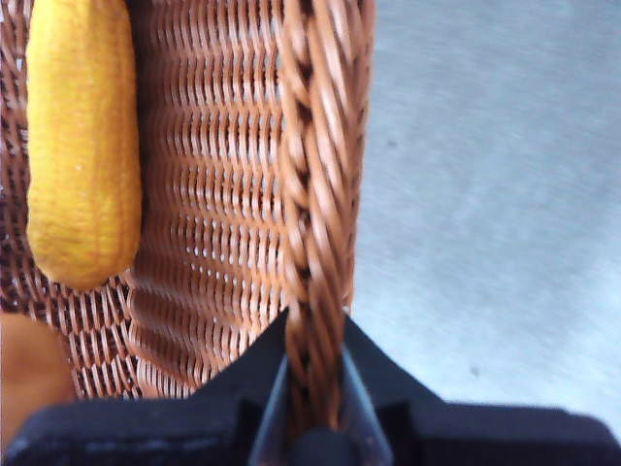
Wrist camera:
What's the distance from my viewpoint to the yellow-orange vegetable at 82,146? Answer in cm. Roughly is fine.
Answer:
Approximately 19 centimeters
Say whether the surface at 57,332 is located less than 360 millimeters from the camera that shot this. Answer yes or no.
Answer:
Yes
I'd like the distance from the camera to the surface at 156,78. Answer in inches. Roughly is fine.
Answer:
Approximately 8 inches
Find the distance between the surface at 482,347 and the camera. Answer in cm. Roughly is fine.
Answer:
Approximately 30 centimeters
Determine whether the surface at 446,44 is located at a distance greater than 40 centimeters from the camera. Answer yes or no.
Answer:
No
